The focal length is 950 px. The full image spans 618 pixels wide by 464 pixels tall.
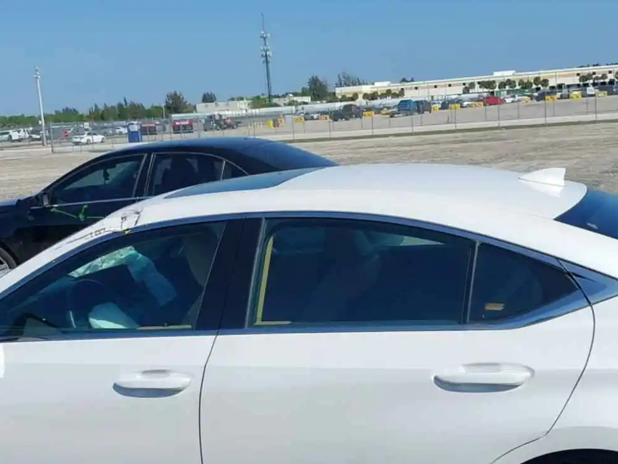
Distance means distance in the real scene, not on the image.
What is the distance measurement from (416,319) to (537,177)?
110cm

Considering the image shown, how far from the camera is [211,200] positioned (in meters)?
3.70

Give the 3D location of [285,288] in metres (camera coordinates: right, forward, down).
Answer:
(-0.09, 3.44, 0.21)

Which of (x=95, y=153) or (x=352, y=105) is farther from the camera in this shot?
(x=352, y=105)

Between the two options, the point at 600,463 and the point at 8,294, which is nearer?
the point at 600,463

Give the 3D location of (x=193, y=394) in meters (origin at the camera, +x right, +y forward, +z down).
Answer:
(-0.41, 3.33, 0.58)

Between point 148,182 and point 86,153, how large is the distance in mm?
38133

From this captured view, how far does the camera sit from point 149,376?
339 centimetres

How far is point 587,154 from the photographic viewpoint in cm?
2382

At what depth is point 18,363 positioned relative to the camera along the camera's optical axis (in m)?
3.59

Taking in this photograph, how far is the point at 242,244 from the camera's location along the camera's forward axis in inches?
139

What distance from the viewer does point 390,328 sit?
3.24 m

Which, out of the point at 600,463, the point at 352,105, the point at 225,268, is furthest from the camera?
the point at 352,105

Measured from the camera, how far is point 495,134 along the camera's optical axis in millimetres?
39687

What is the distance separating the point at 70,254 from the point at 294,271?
0.92 m

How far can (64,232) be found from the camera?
974 cm

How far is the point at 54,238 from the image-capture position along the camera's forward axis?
389 inches

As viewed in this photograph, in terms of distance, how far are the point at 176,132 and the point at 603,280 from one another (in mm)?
52088

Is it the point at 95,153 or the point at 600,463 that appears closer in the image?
the point at 600,463

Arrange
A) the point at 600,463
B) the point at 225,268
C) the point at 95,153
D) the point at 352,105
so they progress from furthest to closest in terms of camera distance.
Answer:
1. the point at 352,105
2. the point at 95,153
3. the point at 225,268
4. the point at 600,463

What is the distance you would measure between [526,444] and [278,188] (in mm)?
1400

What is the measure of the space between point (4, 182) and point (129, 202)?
19065 mm

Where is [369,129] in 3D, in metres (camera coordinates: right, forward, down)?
(3.43, 53.91, -5.80)
